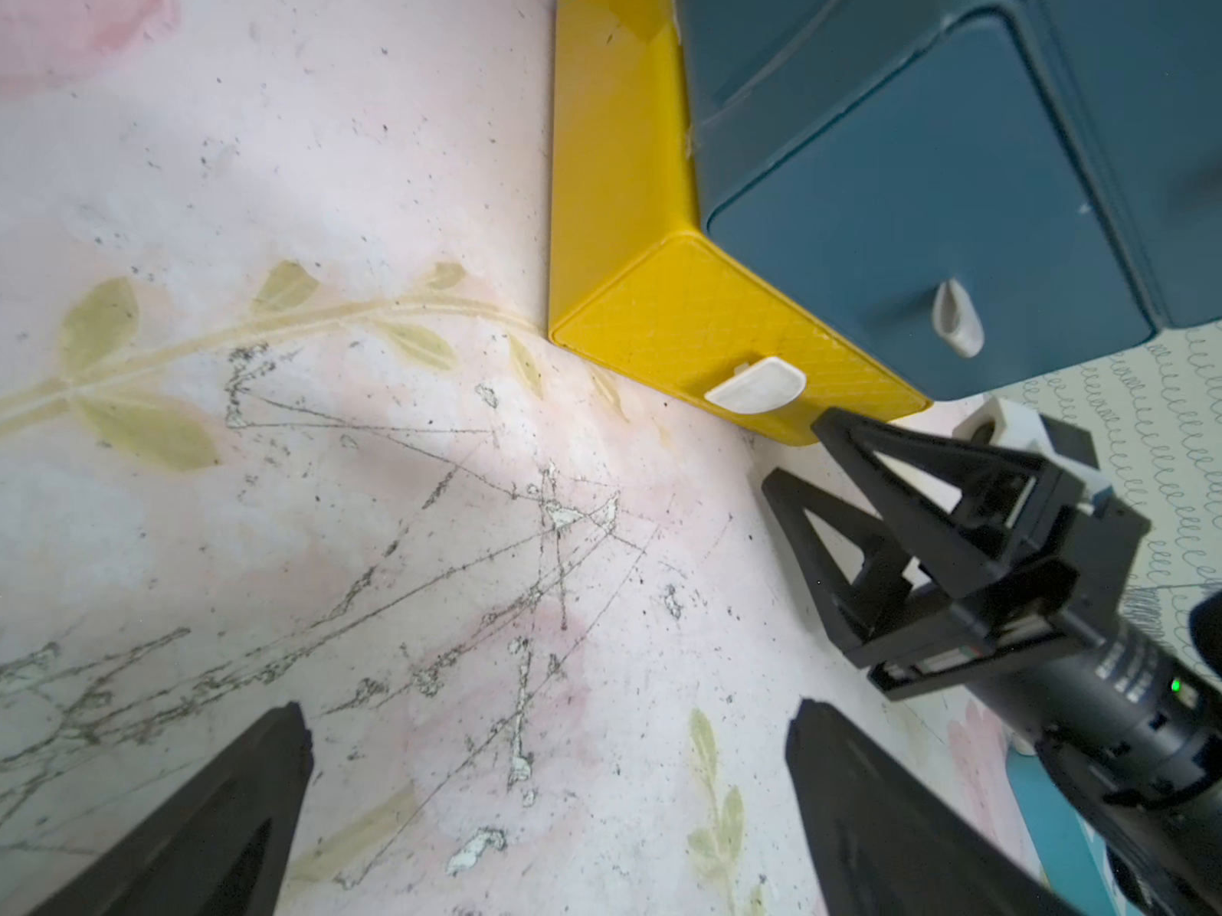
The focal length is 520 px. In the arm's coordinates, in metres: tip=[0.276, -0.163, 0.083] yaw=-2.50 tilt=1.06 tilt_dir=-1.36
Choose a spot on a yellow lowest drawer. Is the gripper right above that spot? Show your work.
Yellow lowest drawer: at (660, 308)
Where the gripper would land: (411, 727)
Offset right in the image ~ 0.056 m
Offset up in the image ~ 0.127 m
Image right, in the arm's axes = (cos(yaw), sin(yaw)) = (cos(-2.50), sin(-2.50)) = (-0.801, -0.598)
Image up, in the arm's axes = (-sin(yaw), cos(yaw)) = (0.598, -0.801)
Move = offset right * image right + offset up * image up = 0.056 * (-0.801, -0.598) + 0.127 * (0.598, -0.801) = (0.031, -0.135) m
New position = tip + move = (0.276, -0.163) + (0.031, -0.135) = (0.307, -0.298) m
Length of the move = sqrt(0.031**2 + (-0.135)**2) = 0.139 m
Lined up (within 0.02 m)? 0.139 >= 0.02, so no
